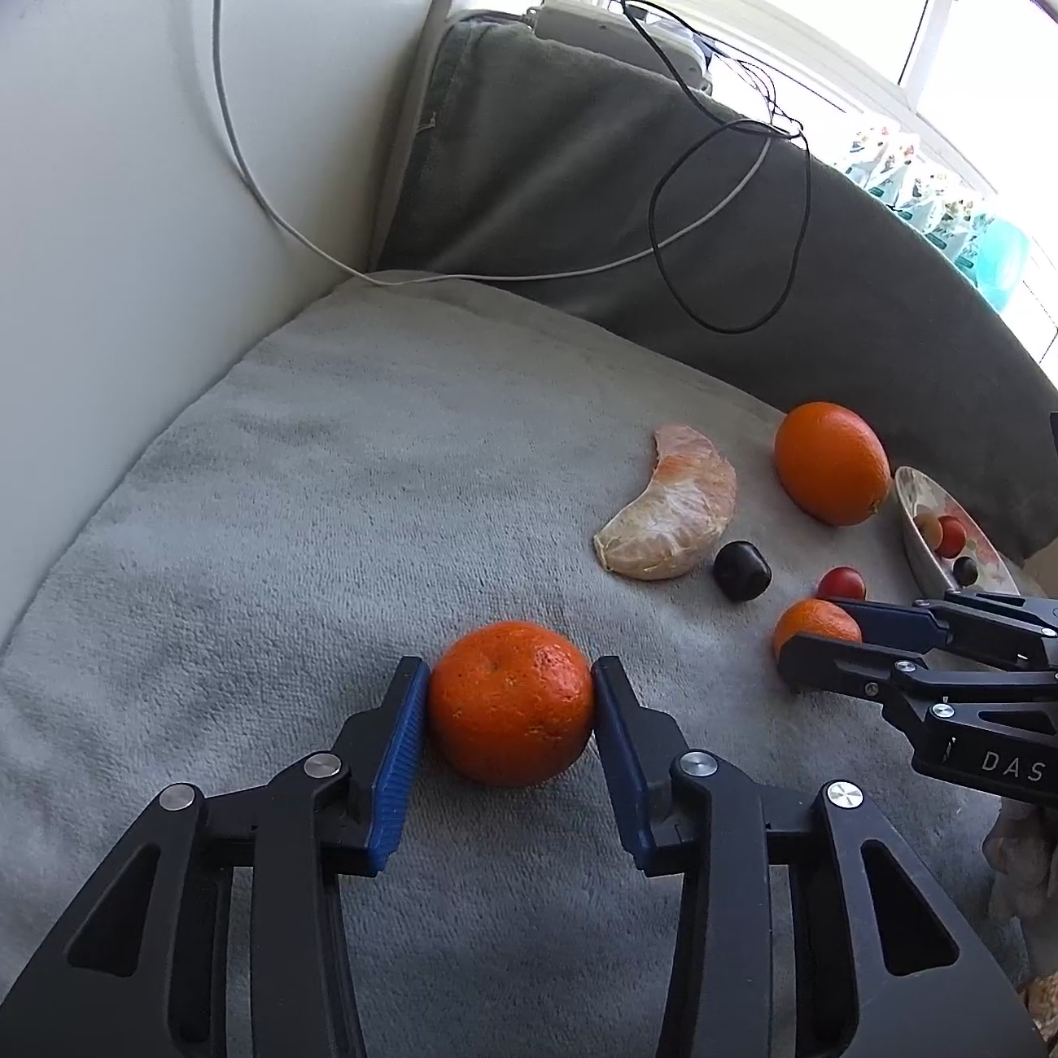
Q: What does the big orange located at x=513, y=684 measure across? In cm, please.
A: Around 3.6 centimetres across.
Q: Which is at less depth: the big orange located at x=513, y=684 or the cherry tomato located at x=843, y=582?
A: The big orange is closer.
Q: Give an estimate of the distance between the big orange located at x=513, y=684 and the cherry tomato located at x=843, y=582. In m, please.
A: About 0.172 metres apart.
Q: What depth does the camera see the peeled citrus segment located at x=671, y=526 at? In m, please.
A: 0.177 metres.
